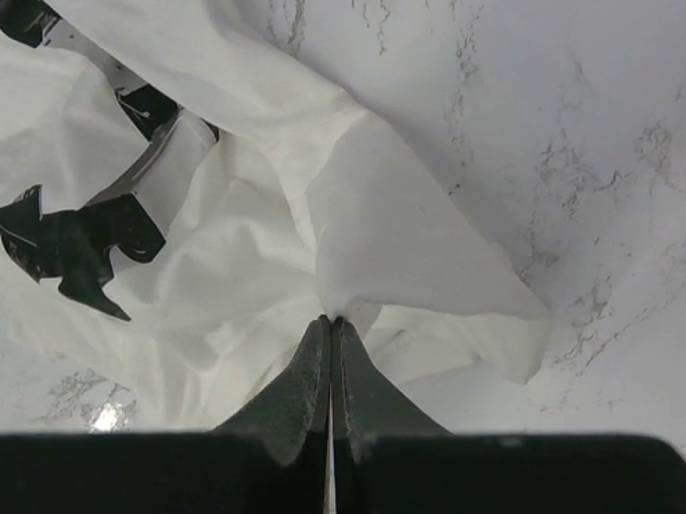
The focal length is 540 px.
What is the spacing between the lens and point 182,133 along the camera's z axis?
0.31m

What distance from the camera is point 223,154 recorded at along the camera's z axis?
12.43 inches

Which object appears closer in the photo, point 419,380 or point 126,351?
point 419,380

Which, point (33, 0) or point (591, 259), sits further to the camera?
point (33, 0)

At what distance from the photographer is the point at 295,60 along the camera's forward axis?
0.963 ft

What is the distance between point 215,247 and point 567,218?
7.55 inches

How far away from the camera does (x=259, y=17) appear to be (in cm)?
30.8

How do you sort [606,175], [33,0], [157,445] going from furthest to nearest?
[33,0]
[606,175]
[157,445]

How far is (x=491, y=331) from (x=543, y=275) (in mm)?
48

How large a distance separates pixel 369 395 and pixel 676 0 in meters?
0.28

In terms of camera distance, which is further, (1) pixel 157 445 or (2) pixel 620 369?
(2) pixel 620 369

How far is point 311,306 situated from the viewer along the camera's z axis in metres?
0.31

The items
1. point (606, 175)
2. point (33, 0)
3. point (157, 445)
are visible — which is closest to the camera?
point (157, 445)

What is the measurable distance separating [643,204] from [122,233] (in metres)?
0.28

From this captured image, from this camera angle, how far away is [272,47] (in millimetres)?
293

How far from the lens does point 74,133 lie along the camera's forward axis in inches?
12.89

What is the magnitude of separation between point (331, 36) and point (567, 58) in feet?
0.41

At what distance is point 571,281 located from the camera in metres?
0.29

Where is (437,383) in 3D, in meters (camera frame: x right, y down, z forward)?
(0.055, 0.074, 0.318)

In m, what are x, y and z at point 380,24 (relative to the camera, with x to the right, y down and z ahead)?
(0.020, -0.127, 0.295)

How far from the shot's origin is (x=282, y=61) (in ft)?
0.95

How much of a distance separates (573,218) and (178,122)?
0.23 m

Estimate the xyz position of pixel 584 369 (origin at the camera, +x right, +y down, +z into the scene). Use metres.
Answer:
(0.133, 0.062, 0.299)
